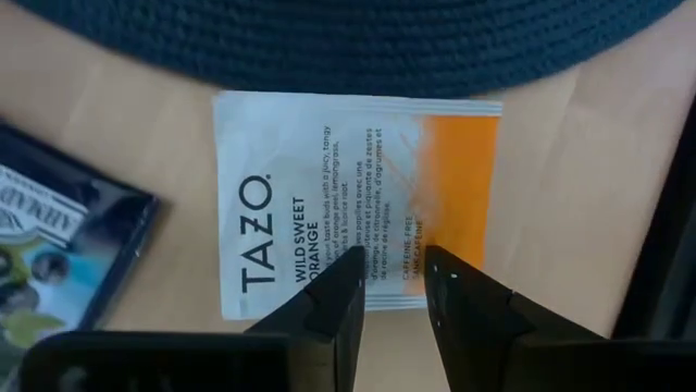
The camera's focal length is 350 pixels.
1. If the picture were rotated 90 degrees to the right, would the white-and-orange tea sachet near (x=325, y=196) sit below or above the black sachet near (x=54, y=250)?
below
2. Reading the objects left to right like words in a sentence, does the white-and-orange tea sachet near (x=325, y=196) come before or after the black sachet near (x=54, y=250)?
after
